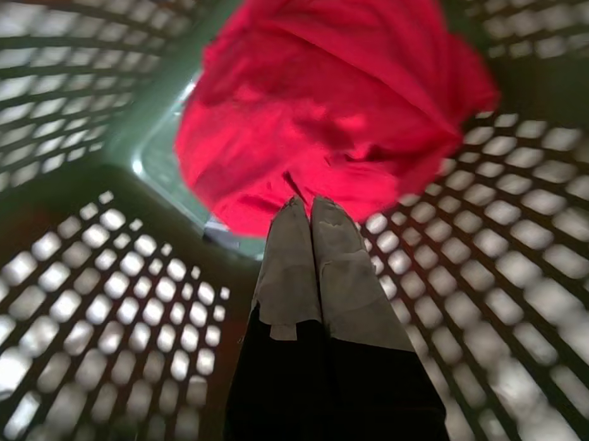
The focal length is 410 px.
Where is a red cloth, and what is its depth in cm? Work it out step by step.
Pixel: (341, 87)
Edge pixels: (182, 118), (466, 118)
Size in pixels = 466 − 182 = 284 px
Real size ≈ 23.8 cm
Depth = focal length × real size ÷ size in pixels = 410 × 23.8 ÷ 284 = 34.4 cm
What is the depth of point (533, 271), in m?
0.242
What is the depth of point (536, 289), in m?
0.235
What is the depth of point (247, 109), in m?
0.333
